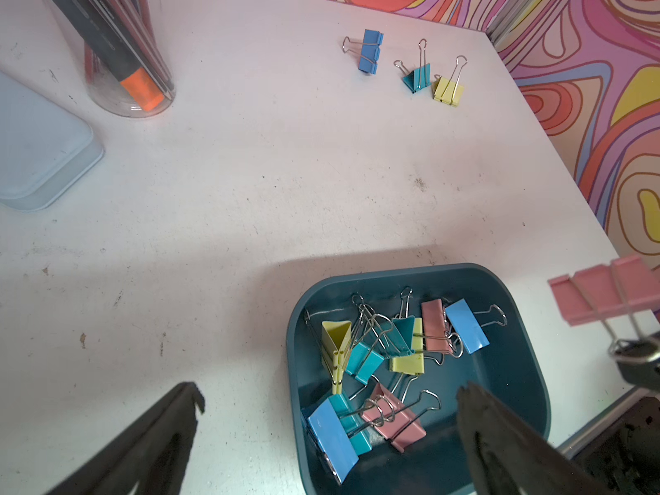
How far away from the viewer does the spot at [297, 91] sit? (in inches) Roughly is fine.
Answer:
15 inches
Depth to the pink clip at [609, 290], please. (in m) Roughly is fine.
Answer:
0.19 metres
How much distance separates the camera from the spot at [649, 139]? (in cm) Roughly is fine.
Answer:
50 centimetres
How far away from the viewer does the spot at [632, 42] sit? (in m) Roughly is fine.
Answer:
0.51 metres
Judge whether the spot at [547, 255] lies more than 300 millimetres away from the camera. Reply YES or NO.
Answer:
YES
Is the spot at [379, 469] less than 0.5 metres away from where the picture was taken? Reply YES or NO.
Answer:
YES
